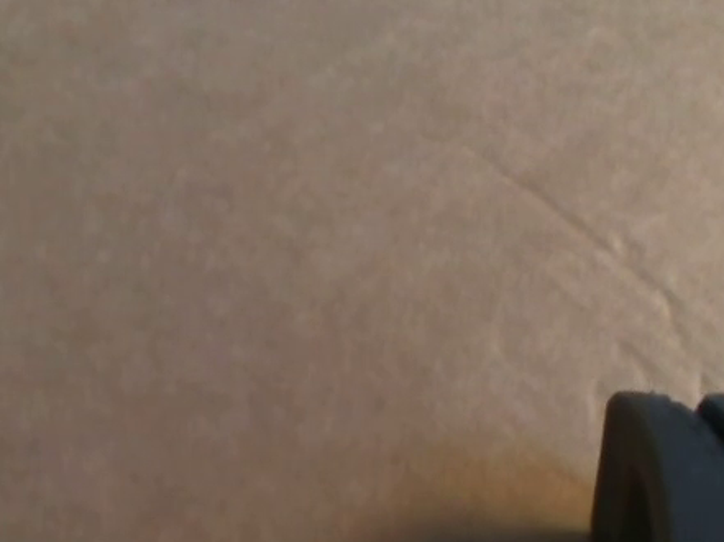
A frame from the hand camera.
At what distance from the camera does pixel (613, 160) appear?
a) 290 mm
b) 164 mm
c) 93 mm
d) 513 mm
b)

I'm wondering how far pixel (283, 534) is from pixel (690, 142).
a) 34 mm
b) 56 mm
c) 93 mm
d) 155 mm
c)

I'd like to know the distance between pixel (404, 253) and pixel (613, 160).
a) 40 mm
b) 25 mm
a)

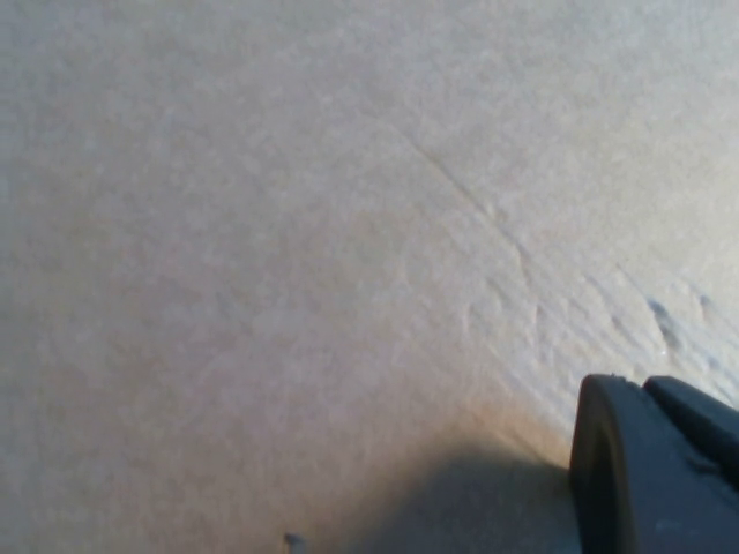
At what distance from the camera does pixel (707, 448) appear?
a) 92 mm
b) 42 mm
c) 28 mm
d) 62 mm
a)

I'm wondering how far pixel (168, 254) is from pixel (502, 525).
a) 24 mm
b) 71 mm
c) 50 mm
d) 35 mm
b)

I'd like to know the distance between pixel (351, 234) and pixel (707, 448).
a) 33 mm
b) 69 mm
b)

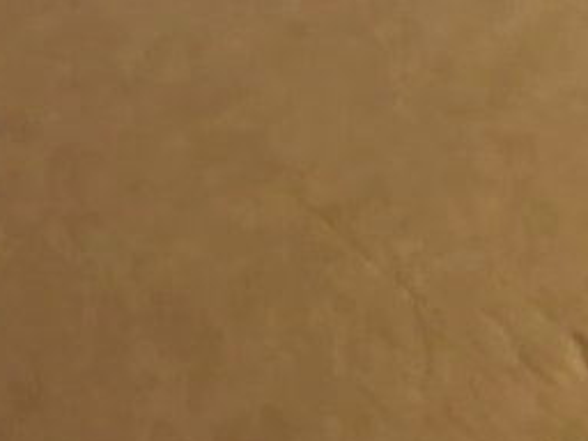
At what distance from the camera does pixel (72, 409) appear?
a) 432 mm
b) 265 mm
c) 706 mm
b)

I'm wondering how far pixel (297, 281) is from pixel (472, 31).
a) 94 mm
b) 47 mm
a)

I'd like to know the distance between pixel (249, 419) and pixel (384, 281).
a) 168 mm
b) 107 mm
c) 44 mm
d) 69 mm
c)

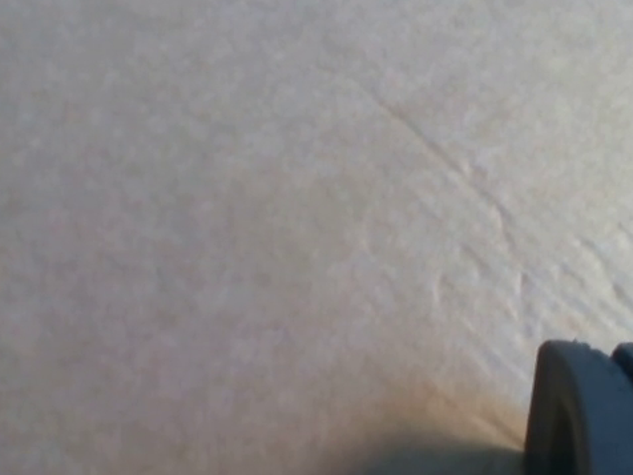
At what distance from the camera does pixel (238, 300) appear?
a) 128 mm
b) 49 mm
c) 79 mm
a)

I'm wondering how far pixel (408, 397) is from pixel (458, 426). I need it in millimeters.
8 mm

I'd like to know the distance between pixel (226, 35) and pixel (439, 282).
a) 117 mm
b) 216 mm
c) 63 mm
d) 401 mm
c)

